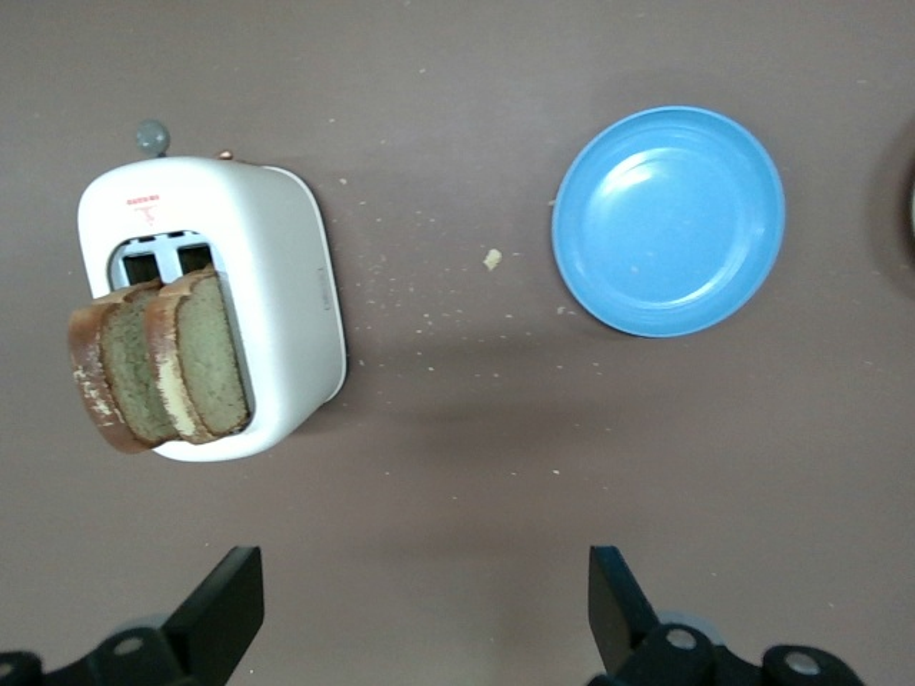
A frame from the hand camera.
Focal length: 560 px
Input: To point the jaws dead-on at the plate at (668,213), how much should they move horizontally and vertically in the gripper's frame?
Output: 195 mm right and 154 mm up
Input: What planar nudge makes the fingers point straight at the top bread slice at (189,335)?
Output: 158 mm left and 55 mm up
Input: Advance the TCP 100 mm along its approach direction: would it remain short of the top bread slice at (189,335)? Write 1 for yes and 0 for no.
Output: 1
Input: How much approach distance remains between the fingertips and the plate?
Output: 347 mm
